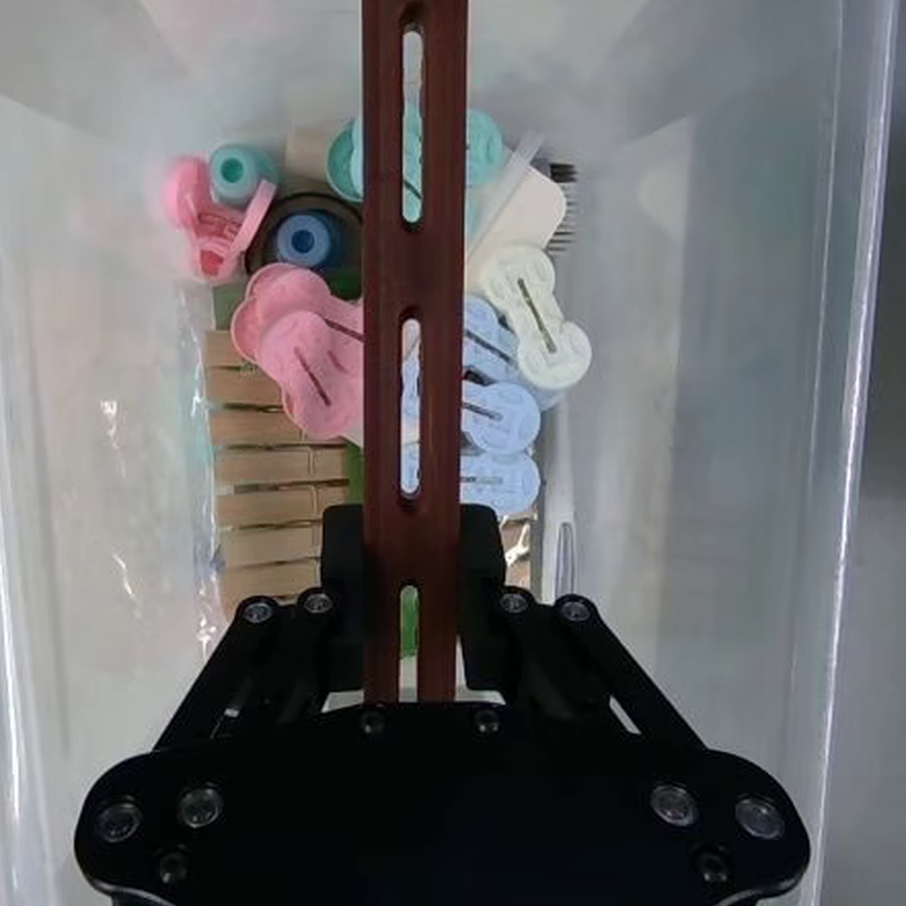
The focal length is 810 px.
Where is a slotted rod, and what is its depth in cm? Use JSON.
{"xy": [413, 303], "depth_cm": 15.5}
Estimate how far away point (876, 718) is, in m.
1.044
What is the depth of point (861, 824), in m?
1.090
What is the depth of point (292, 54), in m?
0.258
